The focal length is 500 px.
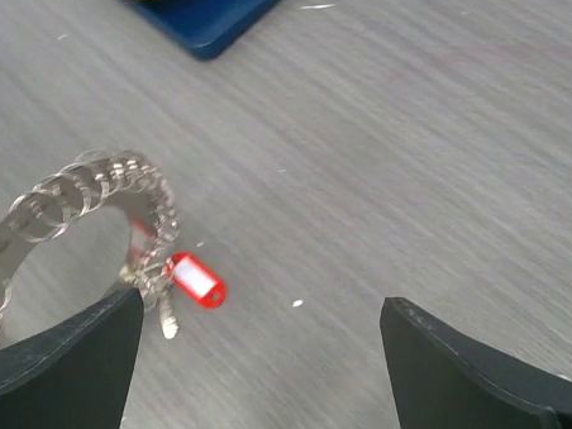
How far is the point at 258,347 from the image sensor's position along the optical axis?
1.016 ft

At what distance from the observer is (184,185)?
1.178 ft

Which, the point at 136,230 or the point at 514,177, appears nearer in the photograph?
the point at 136,230

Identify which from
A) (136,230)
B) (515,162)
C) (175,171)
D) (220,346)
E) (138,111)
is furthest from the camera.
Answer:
(138,111)

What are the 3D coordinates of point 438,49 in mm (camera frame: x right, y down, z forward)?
(111, -120, 373)

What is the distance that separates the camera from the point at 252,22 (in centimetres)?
40.1

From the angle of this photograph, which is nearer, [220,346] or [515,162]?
[220,346]

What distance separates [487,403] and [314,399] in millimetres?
232

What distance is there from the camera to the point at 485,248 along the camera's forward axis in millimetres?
315

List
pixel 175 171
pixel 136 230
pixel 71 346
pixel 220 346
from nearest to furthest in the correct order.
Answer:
pixel 71 346 < pixel 136 230 < pixel 220 346 < pixel 175 171

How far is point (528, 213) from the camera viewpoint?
1.050 ft

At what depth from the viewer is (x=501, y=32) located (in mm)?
372

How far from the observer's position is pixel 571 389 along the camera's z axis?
0.08m

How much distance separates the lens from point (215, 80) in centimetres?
39.0

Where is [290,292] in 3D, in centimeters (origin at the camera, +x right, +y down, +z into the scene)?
(0.3, 5.1, 32.0)

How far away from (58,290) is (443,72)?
1.035 ft

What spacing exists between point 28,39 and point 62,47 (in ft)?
0.12

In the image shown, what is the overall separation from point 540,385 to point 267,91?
32.7cm

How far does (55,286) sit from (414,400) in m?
0.30

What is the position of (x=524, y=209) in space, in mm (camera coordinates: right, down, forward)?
(152, -3, 321)

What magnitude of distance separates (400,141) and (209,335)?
186mm

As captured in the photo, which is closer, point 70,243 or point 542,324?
point 542,324

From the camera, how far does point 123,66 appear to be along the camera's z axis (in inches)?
16.01
